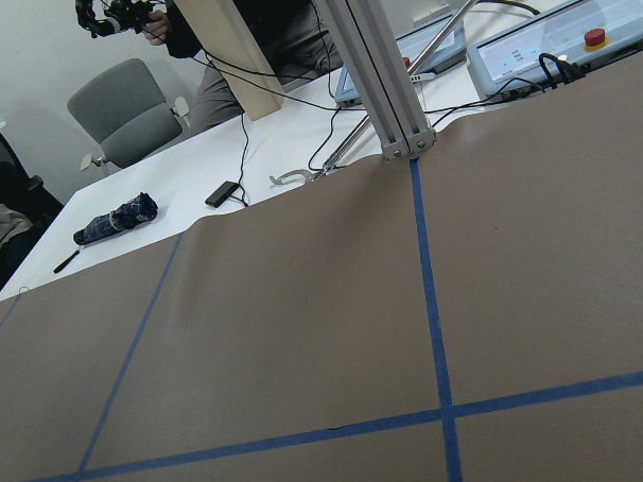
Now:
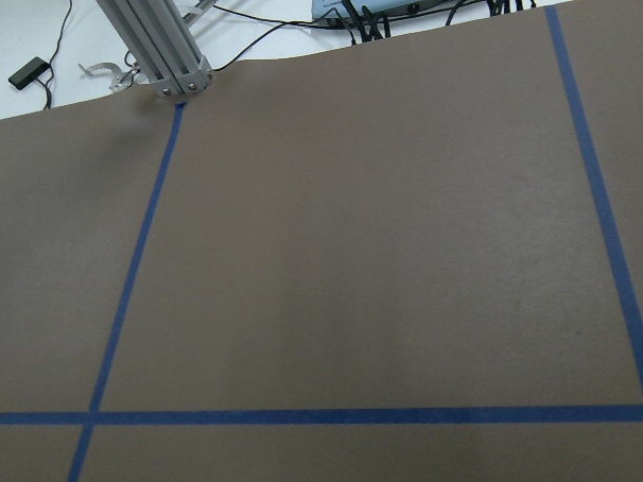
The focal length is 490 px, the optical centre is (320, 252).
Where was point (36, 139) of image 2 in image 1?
[277, 216]
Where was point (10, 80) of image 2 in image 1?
[206, 201]
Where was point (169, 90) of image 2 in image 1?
[399, 152]
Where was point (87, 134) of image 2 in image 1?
[327, 201]
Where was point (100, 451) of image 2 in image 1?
[471, 439]
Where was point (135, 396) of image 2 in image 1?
[487, 384]
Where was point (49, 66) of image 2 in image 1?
[239, 185]
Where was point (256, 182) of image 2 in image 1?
[526, 193]
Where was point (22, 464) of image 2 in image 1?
[382, 467]
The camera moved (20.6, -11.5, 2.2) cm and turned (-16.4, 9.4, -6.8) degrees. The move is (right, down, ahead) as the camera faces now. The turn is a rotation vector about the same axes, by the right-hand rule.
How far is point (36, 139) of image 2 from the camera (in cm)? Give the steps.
Match in image 1: (277, 216)
Lens distortion: small
Without the rotation = (277, 216) rotated by (16.4, -9.4, 6.8) degrees = (202, 54)
Disparity in x = 202 − 36 = 166 px
Pixels from centre = 202 − 320 = -118 px
Depth = (focal length × move right − pixels from centre × move ahead) ÷ disparity = (490 × 20.6 − (-118) × 2.2) ÷ 166 = (10094 − (-259.6)) ÷ 166 = 10353.6 ÷ 166 = 62.4 cm
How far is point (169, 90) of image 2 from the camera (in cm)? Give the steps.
Match in image 1: (399, 152)
Lens distortion: small
Without the rotation = (399, 152) rotated by (16.4, -9.4, 6.8) degrees = (343, 2)
Disparity in x = 343 − 169 = 174 px
Pixels from centre = 343 − 320 = 23 px
Depth = (focal length × move right − pixels from centre × move ahead) ÷ disparity = (490 × 20.6 − 23 × 2.2) ÷ 174 = (10094 − 50.6) ÷ 174 = 10043.4 ÷ 174 = 57.7 cm
